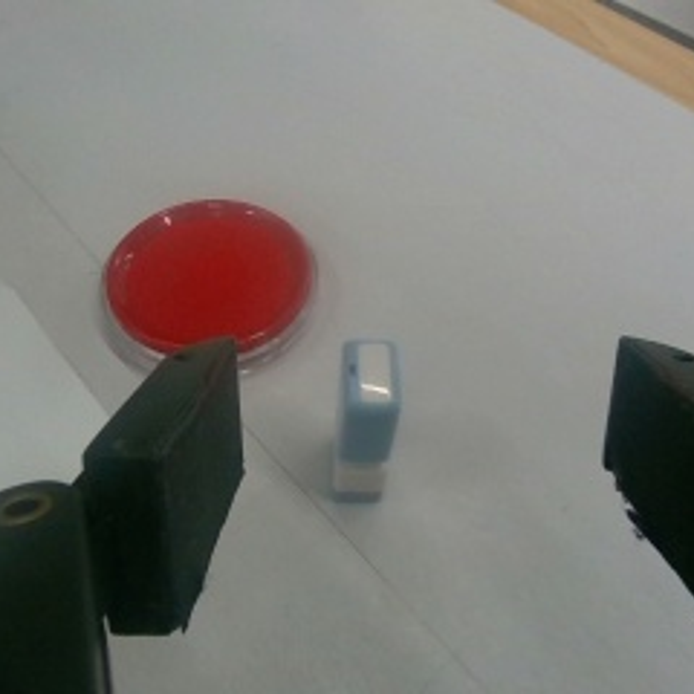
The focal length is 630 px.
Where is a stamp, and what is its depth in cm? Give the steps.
Position in the image: (365, 417)
Opposite edges: (339, 418), (397, 423)
Apparent span = sqrt((397 - 339)**2 + (423 - 418)**2) = 58 px
Physical span ~ 1.5 cm
Depth = focal length * physical span / apparent span = 630 * 1.5 / 58 = 16.3 cm
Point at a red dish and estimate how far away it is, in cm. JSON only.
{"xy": [209, 276], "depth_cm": 23.5}
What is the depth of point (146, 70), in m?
0.328
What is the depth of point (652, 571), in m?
0.197
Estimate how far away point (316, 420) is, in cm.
21.9
